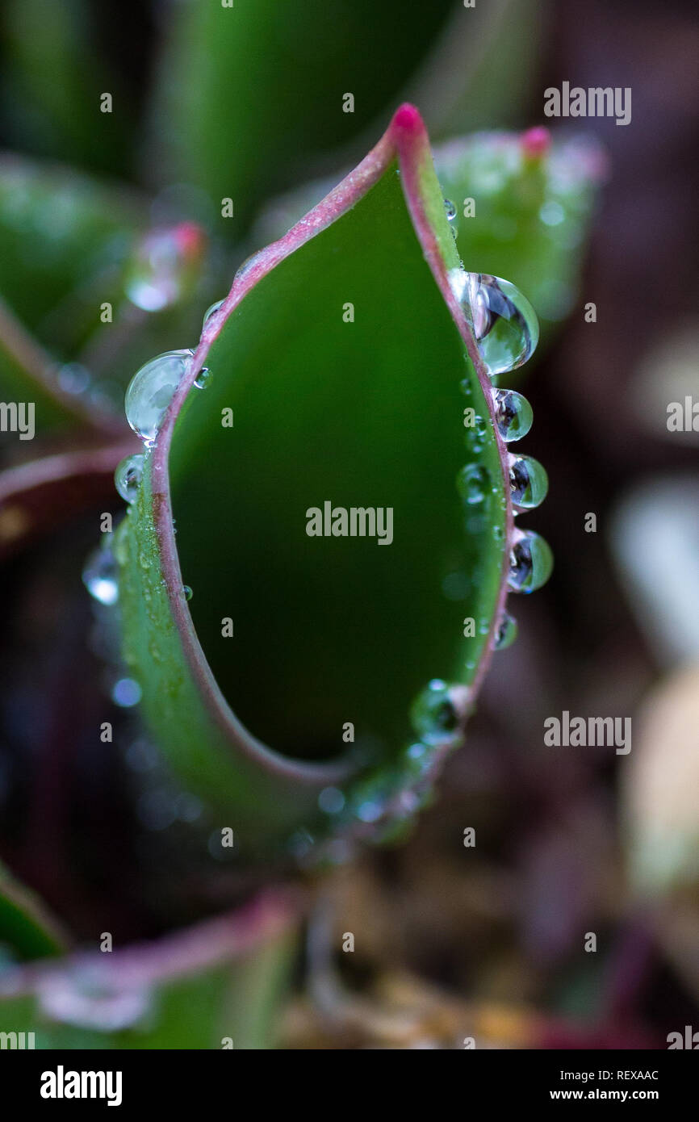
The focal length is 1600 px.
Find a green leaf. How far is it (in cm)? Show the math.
Location: (296, 466)
Edge pixels: (262, 847), (408, 106)
Size in pixels = √((408 - 262)² + (847 - 106)²) = 755 px
Actual size ≈ 2.6 cm
Distance from the camera = focal length · actual size / size in pixels = 1600 · 2.6 / 755 = 5.5 cm
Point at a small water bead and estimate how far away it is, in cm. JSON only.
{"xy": [497, 319], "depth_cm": 5.2}
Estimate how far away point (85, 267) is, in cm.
7.8
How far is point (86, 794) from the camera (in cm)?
7.1
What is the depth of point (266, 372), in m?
0.054
